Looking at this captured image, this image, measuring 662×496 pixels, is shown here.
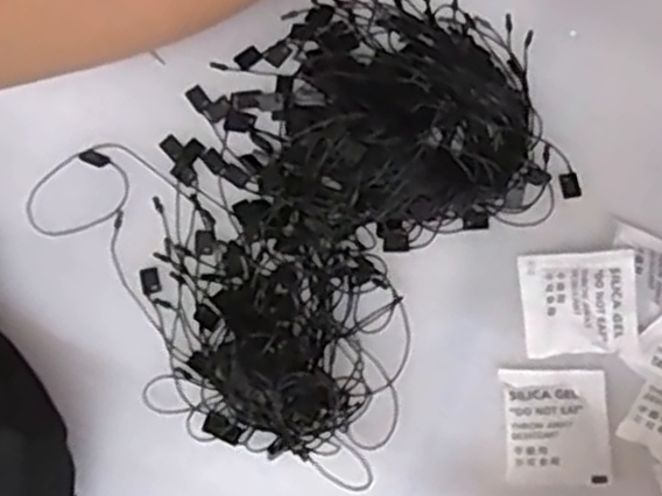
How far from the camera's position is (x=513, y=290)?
32.8 cm

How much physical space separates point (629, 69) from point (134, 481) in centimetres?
26.2

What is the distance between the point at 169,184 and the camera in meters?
0.339

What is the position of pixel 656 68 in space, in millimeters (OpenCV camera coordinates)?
(140, -77, 360)

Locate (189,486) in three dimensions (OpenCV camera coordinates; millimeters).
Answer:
(-53, 89, 317)

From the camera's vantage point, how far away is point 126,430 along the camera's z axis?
0.319 meters

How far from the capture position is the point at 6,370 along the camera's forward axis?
30.1cm

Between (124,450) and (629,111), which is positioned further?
(629,111)

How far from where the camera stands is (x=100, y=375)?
323 mm

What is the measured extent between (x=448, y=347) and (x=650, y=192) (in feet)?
0.347

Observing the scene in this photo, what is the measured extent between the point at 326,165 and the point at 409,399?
95 mm

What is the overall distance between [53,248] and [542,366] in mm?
196

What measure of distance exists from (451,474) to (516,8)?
19.4cm

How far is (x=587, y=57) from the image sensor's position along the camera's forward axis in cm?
35.5

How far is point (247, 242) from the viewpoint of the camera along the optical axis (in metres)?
0.333

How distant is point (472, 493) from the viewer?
0.310 m

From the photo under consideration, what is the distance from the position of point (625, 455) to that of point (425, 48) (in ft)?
0.579

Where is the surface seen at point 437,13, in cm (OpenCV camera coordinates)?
(4.5, -9.9, 35.6)

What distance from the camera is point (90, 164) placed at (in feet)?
1.118

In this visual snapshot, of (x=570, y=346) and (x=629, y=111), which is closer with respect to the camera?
(x=570, y=346)
